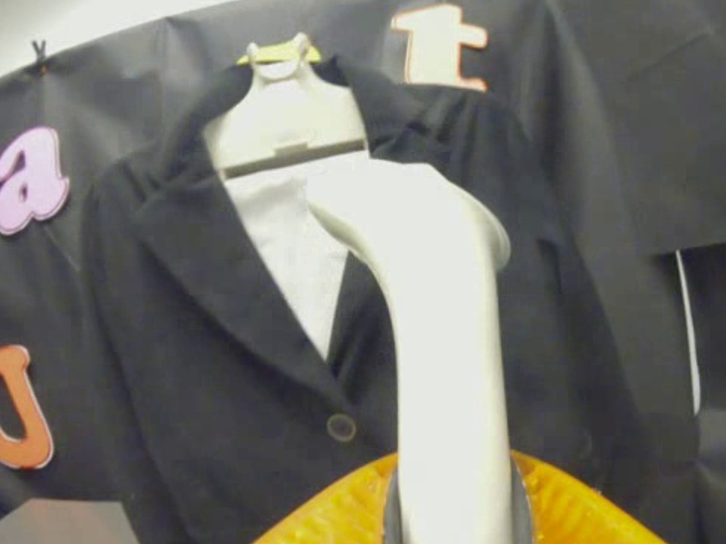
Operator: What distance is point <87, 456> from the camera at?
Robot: 0.764 metres
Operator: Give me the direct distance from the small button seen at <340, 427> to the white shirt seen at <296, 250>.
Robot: 0.151 metres
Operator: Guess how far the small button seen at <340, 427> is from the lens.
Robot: 0.320 metres
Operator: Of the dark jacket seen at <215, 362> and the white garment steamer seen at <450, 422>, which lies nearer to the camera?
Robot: the white garment steamer
